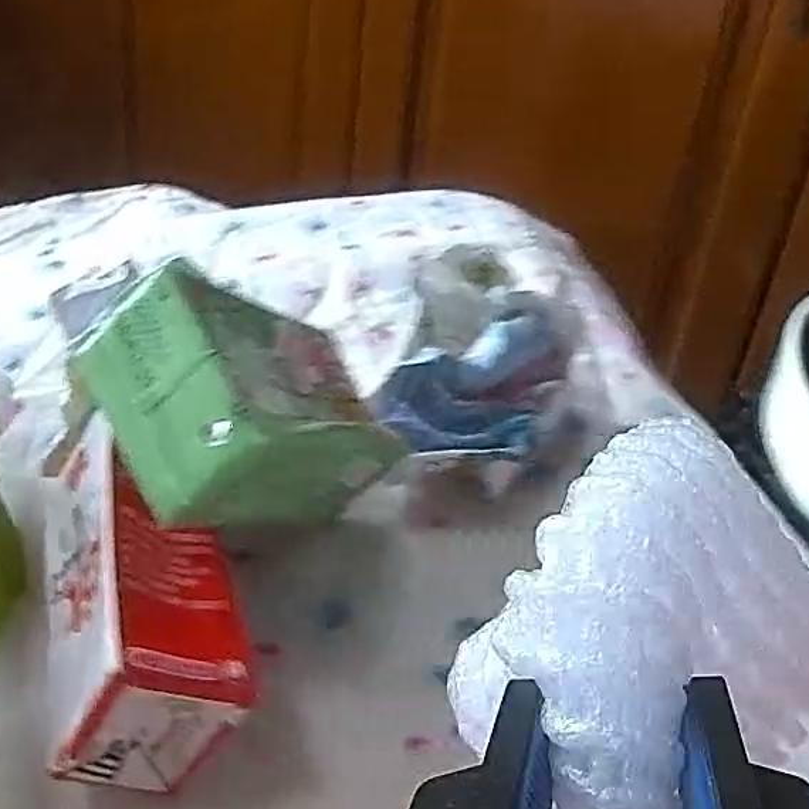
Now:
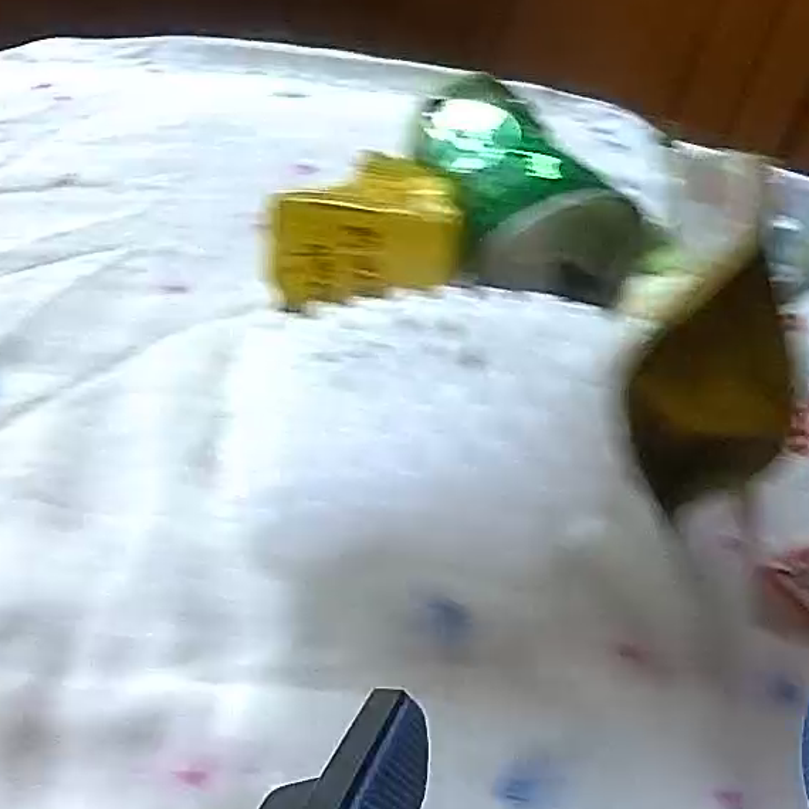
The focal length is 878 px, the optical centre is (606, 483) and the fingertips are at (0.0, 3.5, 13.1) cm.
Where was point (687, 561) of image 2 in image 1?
[18, 773]
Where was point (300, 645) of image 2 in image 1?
out of view
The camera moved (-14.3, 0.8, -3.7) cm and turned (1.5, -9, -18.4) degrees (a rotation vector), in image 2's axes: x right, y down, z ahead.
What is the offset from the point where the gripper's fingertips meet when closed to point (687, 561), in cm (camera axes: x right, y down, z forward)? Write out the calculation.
Same point in image 1: (18, 773)
Lens distortion: too large to triangulate
Depth ≈ 21.8 cm
Right of the camera = (x − centre x) × depth ÷ focal length = (687 − 606) × 21.8 ÷ 878 = 2.0 cm
Down from the camera = (y − centre y) × depth ÷ focal length = (561 − 483) × 21.8 ÷ 878 = 1.9 cm
Offset = (right, down, depth) − fingertips = (2.0, 1.9, 21.8) − (0.0, 3.5, 13.1) = (2.0, -1.6, 8.7) cm
Between the fingers? no
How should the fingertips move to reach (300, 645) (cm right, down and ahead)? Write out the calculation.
Same point in image 1: out of view, so can't triangulate
Depth ≈ 16.9 cm
Right of the camera ≈ -6.2 cm
Down from the camera ≈ 3.3 cm
Offset = (right, down, depth) − fingertips = (-6.2, 3.3, 16.9) − (0.0, 3.5, 13.1) = (-6.2, -0.2, 3.8) cm
Between the fingers? no
